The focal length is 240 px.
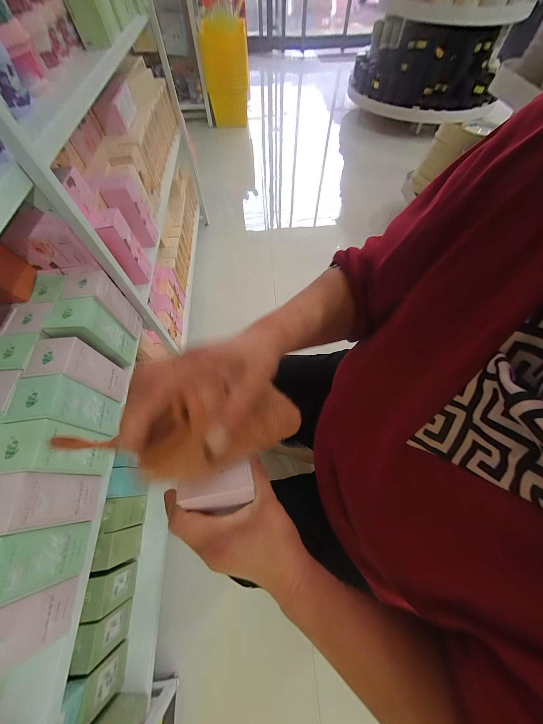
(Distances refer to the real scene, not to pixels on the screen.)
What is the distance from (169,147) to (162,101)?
145 mm

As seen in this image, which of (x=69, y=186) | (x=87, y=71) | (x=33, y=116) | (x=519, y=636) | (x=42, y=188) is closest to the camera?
(x=519, y=636)

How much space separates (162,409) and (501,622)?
232 millimetres

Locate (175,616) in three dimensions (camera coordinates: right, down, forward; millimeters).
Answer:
(-278, 734, 695)

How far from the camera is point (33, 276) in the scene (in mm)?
419

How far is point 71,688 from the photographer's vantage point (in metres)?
0.397

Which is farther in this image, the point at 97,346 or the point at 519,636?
the point at 97,346

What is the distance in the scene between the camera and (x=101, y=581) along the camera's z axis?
47.8 centimetres

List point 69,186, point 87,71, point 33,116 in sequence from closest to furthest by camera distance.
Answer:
point 33,116
point 69,186
point 87,71

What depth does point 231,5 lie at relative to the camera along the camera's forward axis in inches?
63.12

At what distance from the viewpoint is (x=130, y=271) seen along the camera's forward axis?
1.838 feet

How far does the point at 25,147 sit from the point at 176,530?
46.9 cm

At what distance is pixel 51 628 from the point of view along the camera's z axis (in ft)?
0.974

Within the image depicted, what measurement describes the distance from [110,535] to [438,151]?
1.791 m

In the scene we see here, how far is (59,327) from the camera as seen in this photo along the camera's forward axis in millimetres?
378

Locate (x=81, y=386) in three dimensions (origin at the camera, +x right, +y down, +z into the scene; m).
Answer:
(-0.295, 0.038, 0.373)

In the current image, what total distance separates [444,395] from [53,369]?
47.5cm

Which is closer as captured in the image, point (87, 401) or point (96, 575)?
point (87, 401)

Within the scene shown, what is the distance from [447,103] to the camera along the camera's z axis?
1.699m

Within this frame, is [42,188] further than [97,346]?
No

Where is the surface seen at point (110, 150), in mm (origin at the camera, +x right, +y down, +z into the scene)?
(-421, -554, 630)

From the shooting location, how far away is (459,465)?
173mm

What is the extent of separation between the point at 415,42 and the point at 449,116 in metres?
0.494
